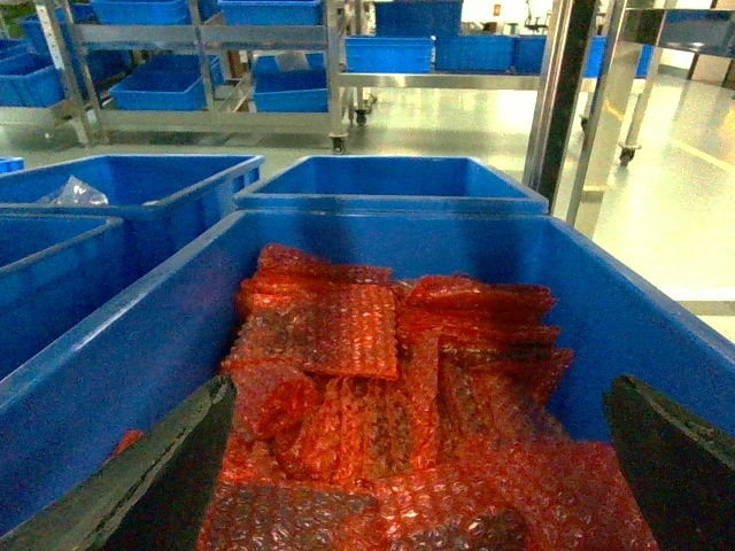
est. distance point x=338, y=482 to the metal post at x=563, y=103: 65.6 cm.
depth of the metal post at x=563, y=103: 69.2 cm.
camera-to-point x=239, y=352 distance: 38.0 cm.
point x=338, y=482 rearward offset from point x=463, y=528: 4.4 cm.
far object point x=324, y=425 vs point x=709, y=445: Point x=324, y=425.
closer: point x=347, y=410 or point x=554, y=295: Point x=347, y=410.
